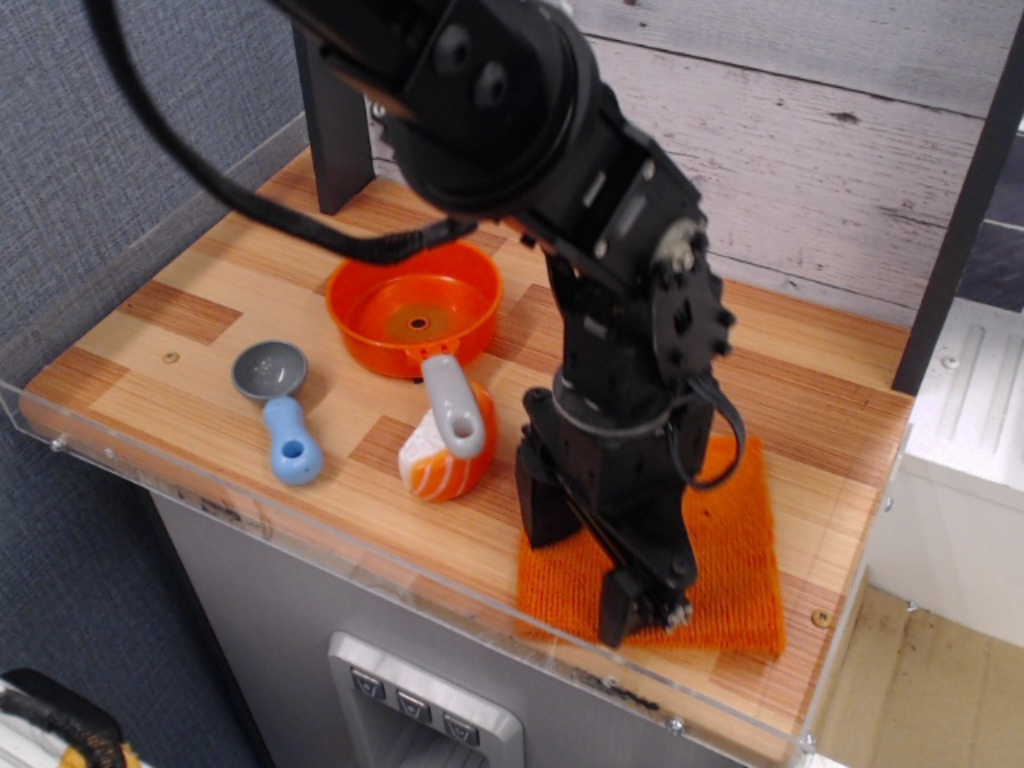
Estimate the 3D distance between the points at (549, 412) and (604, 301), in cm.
8.6
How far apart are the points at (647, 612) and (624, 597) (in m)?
0.01
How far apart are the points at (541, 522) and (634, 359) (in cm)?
12.8
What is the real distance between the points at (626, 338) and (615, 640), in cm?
12.9
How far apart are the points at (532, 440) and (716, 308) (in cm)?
11.4
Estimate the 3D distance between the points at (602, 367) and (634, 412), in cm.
1.9
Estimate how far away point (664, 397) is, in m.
0.31
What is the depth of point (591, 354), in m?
0.30
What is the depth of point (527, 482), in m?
0.38
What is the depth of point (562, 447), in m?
0.34
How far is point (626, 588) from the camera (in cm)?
33.2
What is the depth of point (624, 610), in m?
0.34
